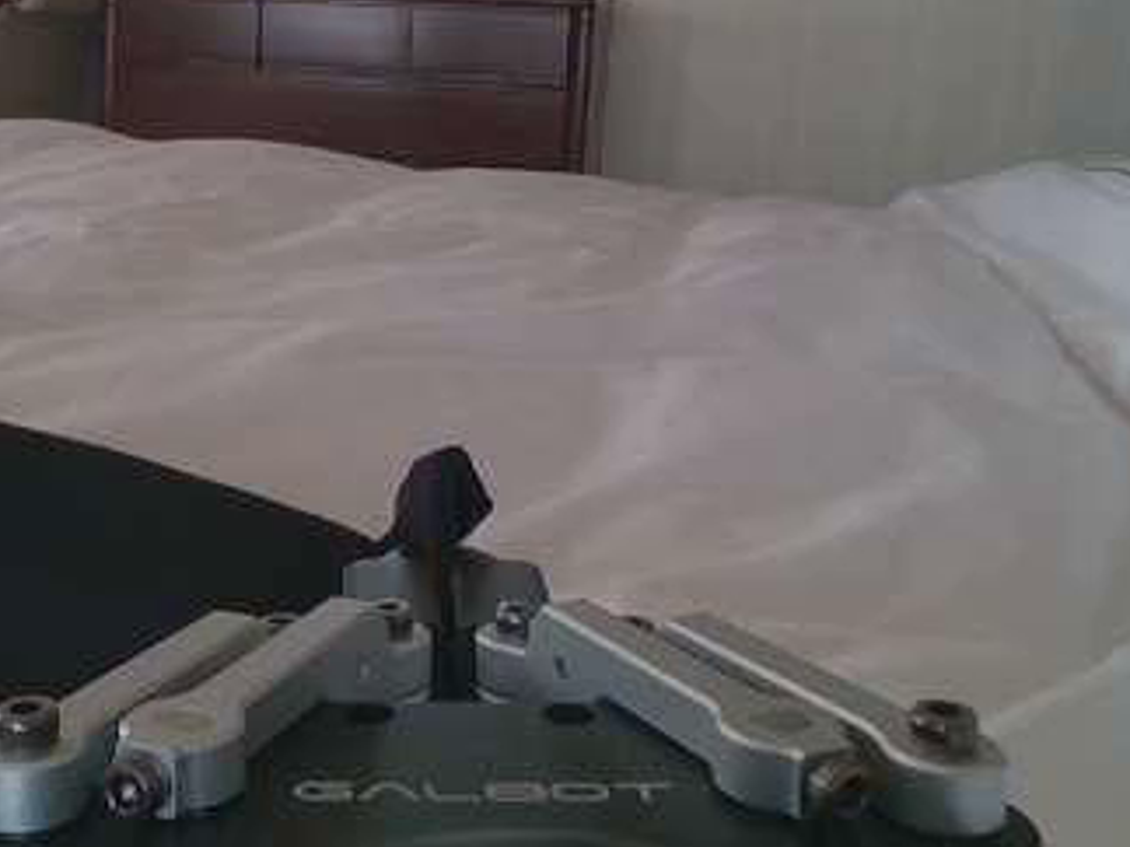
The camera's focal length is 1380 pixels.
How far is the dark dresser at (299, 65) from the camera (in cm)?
319.4
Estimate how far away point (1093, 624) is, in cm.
39.3
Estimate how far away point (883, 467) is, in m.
0.52
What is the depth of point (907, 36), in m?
3.23
